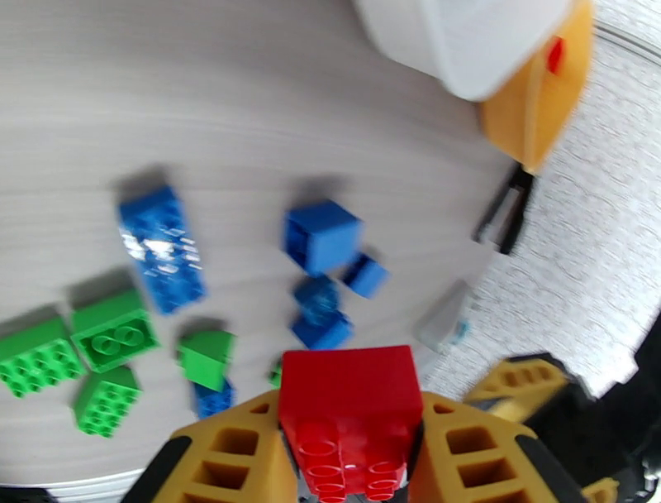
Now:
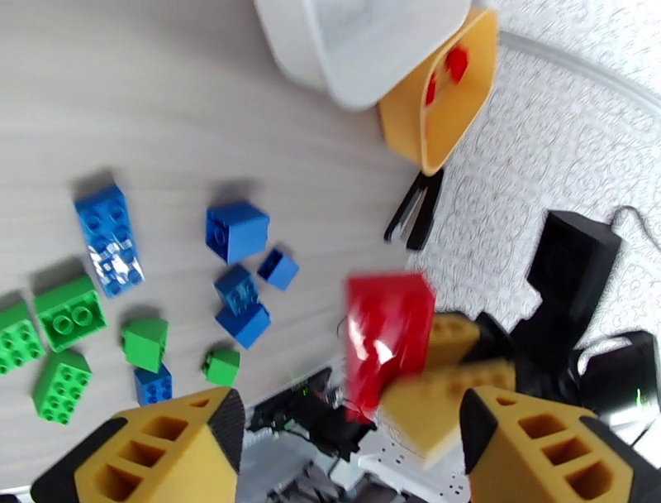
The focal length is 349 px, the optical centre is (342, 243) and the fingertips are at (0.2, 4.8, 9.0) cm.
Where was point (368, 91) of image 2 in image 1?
[480, 78]
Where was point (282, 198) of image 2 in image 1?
[373, 196]
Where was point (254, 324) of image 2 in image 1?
[331, 334]
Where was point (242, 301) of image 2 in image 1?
[320, 310]
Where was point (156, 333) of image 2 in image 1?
[219, 350]
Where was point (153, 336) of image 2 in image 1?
[215, 354]
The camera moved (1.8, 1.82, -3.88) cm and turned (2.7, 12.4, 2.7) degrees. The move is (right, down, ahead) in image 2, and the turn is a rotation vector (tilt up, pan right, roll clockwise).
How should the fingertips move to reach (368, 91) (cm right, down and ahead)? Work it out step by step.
Match in image 1: (480, 78)
Lens distortion: too large to triangulate
Depth by eye ≈ 24.2 cm
Right of the camera ≈ 2.0 cm
Down from the camera ≈ -11.4 cm
From the fingertips = (right, down, depth) − fingertips = (2.0, -11.4, 24.2) − (0.2, 4.8, 9.0) = (1.8, -16.2, 15.2) cm
Is that point where the fingertips would close? no
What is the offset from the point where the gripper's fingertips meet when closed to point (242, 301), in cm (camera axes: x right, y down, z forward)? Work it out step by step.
Match in image 1: (320, 310)
Lens distortion: small
Without the rotation = (320, 310) rotated by (-2.7, -12.4, -2.7) degrees = (245, 333)
Parallax in y = 333 − 301 = 32 px
Pixels from centre = 333 − 243 = 90 px
Depth = (focal length × move down − pixels from centre × move ahead) ÷ parallax = (349 × 1.82 − 90 × (-3.88)) ÷ 32 = (635.18 − (-349.2)) ÷ 32 = 984.38 ÷ 32 = 30.8 cm
Right of the camera ≈ -9.2 cm
Down from the camera ≈ 5.3 cm
From the fingertips = (right, down, depth) − fingertips = (-9.2, 5.3, 30.8) − (0.2, 4.8, 9.0) = (-9.4, 0.5, 21.8) cm
Is that point where the fingertips would close? no
